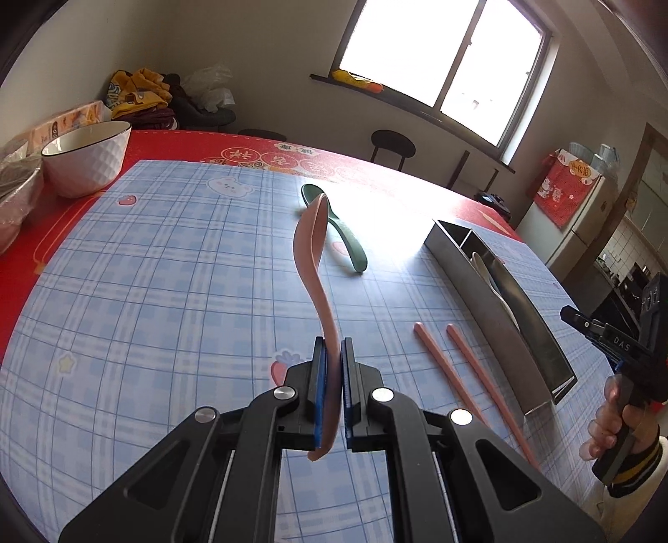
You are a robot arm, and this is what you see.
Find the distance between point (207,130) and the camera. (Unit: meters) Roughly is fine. Around 0.79 m.
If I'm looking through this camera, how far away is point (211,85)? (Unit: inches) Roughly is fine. Depth: 28 in.
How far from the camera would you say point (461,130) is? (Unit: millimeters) That's 1318 mm.
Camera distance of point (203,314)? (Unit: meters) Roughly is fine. 0.17 m.
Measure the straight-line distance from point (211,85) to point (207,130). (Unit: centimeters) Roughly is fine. Close to 19 cm.
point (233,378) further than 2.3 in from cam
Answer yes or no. yes
